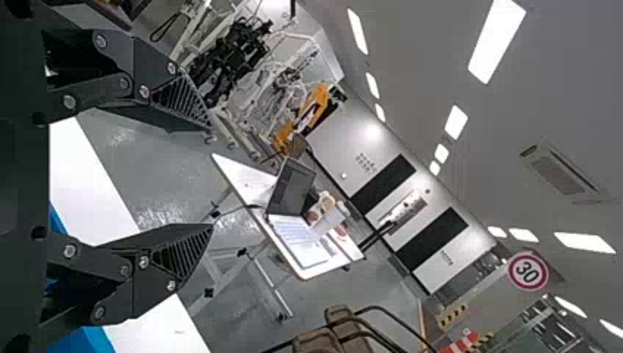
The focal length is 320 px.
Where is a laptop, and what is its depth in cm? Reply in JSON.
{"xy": [294, 180], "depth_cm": 130.9}
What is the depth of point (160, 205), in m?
2.06
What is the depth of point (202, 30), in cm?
379.4
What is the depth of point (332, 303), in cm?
320.8
